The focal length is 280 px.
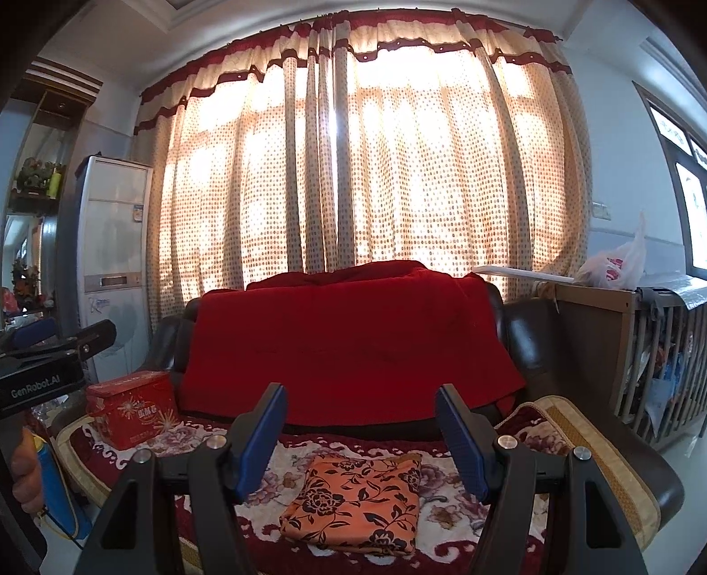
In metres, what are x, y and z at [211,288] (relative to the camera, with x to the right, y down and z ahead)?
(-0.763, -0.008, 1.335)

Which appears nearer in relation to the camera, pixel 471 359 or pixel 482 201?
pixel 471 359

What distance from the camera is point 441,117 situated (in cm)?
112.1

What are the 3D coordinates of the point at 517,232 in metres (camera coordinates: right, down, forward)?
(0.740, -0.266, 1.075)

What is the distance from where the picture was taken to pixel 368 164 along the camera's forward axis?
120.9 centimetres

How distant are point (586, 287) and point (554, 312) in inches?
9.30

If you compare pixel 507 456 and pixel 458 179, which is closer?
pixel 507 456

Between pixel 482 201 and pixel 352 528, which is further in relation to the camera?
pixel 482 201

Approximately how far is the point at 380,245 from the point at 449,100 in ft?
2.875

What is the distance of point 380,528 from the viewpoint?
30.4 cm

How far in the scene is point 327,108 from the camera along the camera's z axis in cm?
118.8

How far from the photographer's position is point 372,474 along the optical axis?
1.522 ft

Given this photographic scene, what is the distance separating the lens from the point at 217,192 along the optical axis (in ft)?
4.294

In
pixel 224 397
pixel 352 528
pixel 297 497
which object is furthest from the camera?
pixel 224 397

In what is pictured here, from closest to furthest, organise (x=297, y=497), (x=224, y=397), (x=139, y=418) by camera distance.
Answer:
1. (x=297, y=497)
2. (x=139, y=418)
3. (x=224, y=397)

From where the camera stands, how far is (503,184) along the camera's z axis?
3.607ft

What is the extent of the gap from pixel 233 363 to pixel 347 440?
54.9cm

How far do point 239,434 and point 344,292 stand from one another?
3.114ft

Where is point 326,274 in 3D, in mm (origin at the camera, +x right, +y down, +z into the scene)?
(-118, -58, 1183)

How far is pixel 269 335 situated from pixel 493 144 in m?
1.336

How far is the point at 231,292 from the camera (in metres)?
1.178

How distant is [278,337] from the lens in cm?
99.1

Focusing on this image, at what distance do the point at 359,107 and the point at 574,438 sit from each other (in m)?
1.553
